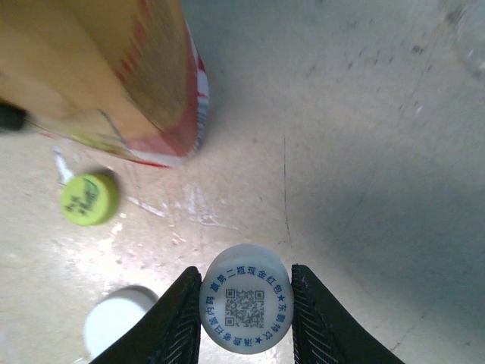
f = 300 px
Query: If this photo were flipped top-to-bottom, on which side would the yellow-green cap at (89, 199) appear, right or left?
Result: left
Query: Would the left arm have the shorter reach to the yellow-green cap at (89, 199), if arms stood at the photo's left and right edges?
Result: yes
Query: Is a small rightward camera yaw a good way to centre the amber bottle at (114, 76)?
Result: no
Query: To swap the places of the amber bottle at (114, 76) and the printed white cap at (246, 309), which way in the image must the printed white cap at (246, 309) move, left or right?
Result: left
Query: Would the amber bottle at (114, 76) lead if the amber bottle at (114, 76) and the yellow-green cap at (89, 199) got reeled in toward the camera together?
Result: yes
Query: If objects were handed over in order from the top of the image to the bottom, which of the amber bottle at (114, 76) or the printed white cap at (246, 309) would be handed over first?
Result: the amber bottle
